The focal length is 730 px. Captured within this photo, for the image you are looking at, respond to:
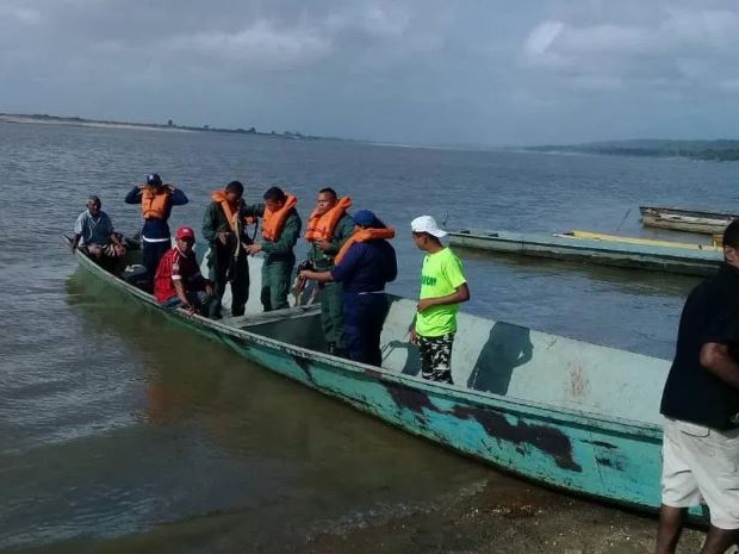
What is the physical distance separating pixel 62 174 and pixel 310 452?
33.1m

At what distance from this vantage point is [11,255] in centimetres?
1486

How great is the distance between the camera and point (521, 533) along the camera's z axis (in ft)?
16.6

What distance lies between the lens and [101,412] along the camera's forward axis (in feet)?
23.6

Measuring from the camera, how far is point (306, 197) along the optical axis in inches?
1311

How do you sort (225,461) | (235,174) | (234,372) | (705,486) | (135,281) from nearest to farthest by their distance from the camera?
(705,486)
(225,461)
(234,372)
(135,281)
(235,174)

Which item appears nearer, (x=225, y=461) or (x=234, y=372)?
(x=225, y=461)

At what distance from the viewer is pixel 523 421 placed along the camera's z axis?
5.27m

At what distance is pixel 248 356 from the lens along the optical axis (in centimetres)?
827

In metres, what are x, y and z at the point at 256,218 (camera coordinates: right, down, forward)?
(-1.47, -0.76, 9.50)

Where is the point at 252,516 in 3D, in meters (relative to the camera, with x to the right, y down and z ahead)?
(-0.87, 1.77, 5.37)

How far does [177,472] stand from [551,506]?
9.84 ft

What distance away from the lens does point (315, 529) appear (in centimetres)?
519

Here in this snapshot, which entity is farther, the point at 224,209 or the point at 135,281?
the point at 135,281

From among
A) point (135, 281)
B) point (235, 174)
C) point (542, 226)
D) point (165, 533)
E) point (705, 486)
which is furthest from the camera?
point (235, 174)

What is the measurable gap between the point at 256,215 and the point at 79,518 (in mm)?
4742

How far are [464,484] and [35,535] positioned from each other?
3.20 meters

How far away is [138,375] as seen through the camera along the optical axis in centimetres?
840

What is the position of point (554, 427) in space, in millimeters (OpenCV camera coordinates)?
(1281, 1039, 5086)

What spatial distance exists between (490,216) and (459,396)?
26.5 meters

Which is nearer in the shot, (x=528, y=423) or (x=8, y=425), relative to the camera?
(x=528, y=423)

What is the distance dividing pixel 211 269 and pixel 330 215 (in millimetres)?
2448

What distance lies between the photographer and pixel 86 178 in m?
34.4
